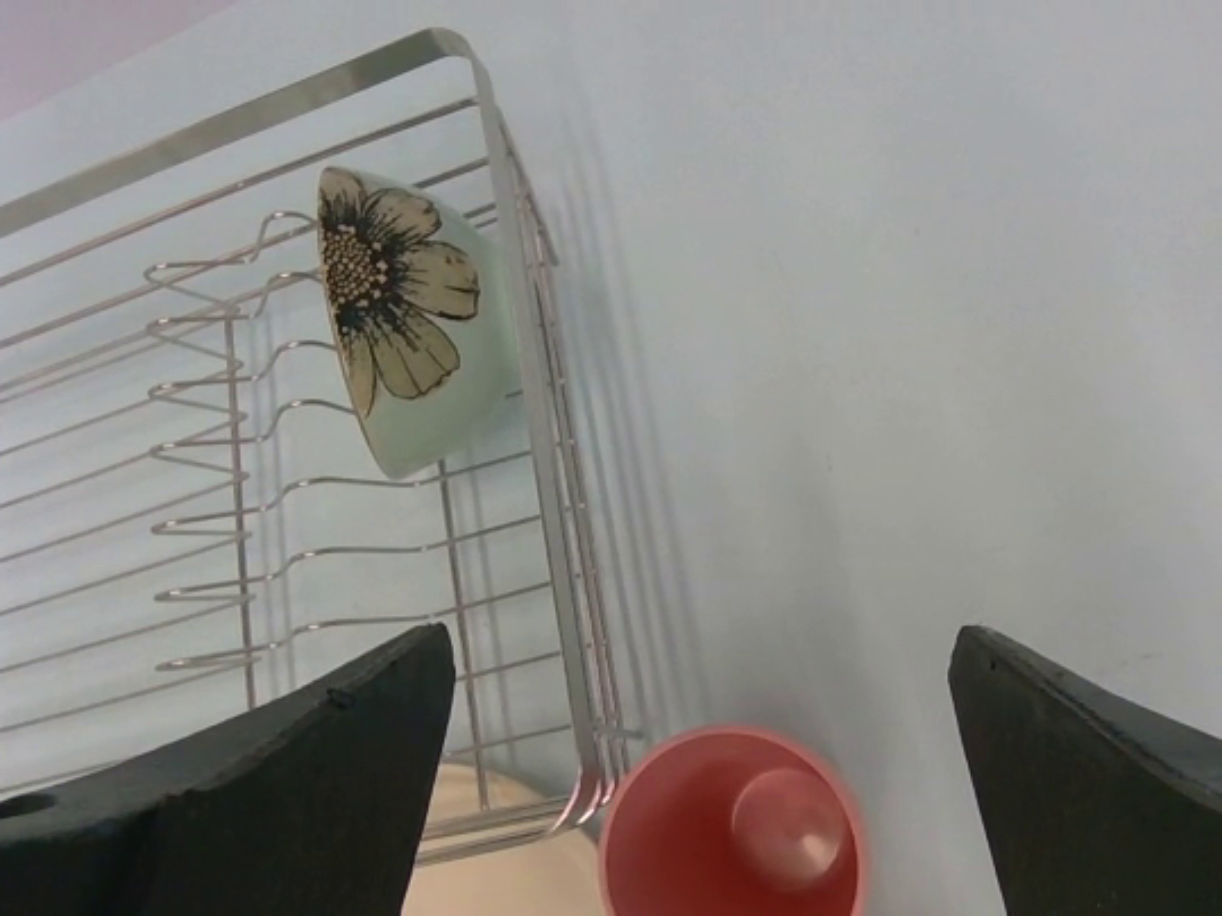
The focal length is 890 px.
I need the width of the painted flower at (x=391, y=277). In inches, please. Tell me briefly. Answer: To fit around the painted flower at (x=391, y=277), the fingers should spread 2.0 inches.
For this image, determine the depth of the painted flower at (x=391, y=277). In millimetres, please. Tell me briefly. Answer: The camera sees the painted flower at (x=391, y=277) at a depth of 301 millimetres.
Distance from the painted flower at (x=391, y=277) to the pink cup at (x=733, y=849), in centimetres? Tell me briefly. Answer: From the pink cup at (x=733, y=849) to the painted flower at (x=391, y=277) it is 24.2 centimetres.
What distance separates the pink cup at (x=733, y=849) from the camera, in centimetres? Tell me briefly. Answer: The pink cup at (x=733, y=849) has a depth from the camera of 34.0 centimetres.
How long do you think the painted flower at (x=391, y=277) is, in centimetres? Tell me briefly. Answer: The span of the painted flower at (x=391, y=277) along its longest direction is 7.3 centimetres.
